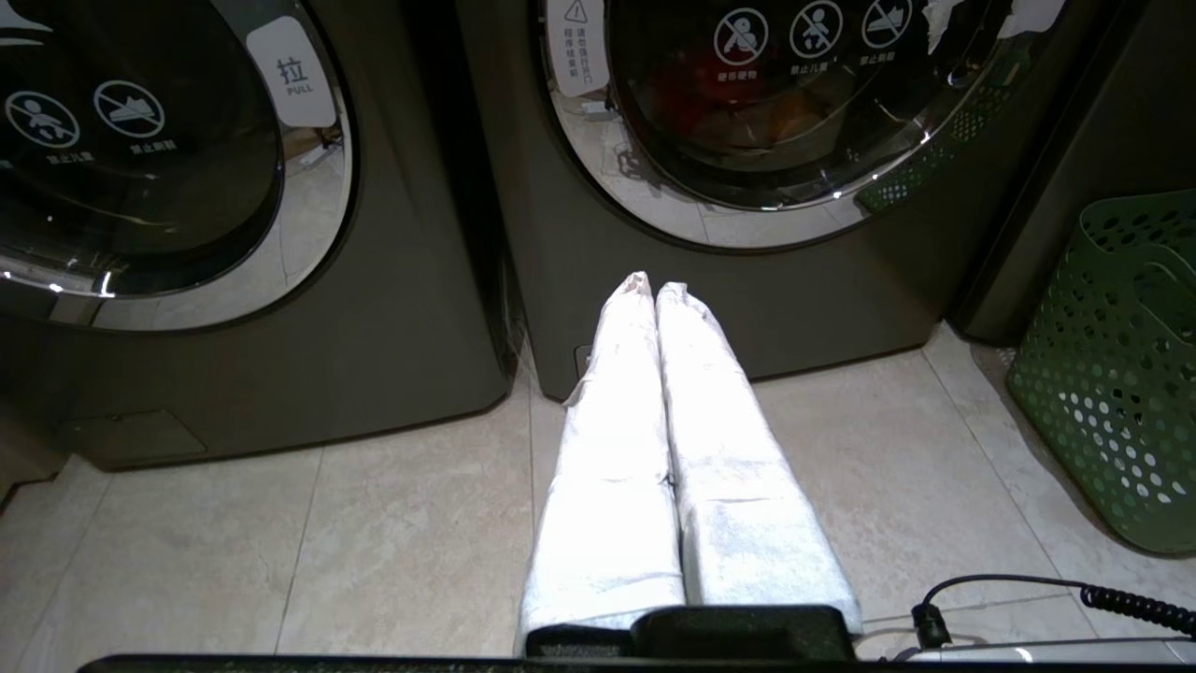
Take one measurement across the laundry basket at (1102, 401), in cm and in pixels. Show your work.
Real size ≈ 41.2 cm
Edges: (1102, 201), (1102, 515)
Size in pixels = 515 − 201 = 314 px
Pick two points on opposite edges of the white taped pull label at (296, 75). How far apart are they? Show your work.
Real size ≈ 5.4 cm
Edges: (268, 88), (319, 65)
Size in pixels = √((319 − 268)² + (88 − 65)²) = 56 px
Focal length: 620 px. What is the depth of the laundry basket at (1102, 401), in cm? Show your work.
Depth = focal length × real size ÷ size in pixels = 620 × 41.2 ÷ 314 = 81.4 cm
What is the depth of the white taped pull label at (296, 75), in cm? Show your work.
Depth = focal length × real size ÷ size in pixels = 620 × 5.4 ÷ 56 = 59.8 cm
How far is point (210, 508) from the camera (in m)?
0.976
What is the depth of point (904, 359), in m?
1.033
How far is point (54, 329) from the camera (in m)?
0.767
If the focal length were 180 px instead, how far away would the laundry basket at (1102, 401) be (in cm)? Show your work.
Depth = focal length × real size ÷ size in pixels = 180 × 41.2 ÷ 314 = 23.6 cm
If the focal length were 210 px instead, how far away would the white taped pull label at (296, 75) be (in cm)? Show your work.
Depth = focal length × real size ÷ size in pixels = 210 × 5.4 ÷ 56 = 20.2 cm
